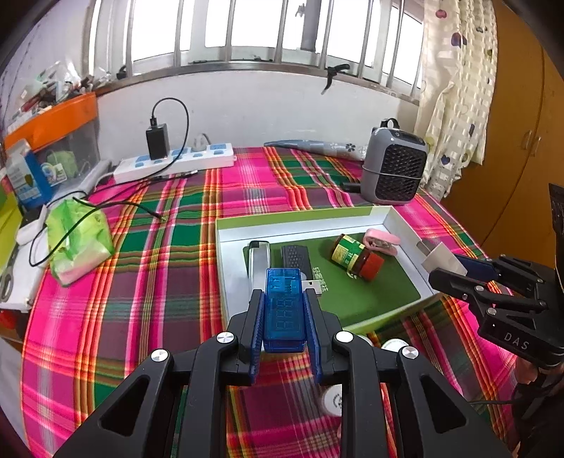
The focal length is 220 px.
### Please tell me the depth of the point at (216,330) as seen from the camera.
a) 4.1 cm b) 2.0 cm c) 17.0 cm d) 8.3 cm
c

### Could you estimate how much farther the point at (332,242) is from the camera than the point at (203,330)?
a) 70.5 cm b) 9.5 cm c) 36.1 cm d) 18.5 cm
b

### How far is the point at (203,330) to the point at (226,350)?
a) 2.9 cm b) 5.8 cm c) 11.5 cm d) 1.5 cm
c

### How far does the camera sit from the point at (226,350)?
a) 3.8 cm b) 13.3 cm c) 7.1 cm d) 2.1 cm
c

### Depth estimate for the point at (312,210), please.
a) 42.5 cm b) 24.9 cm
b

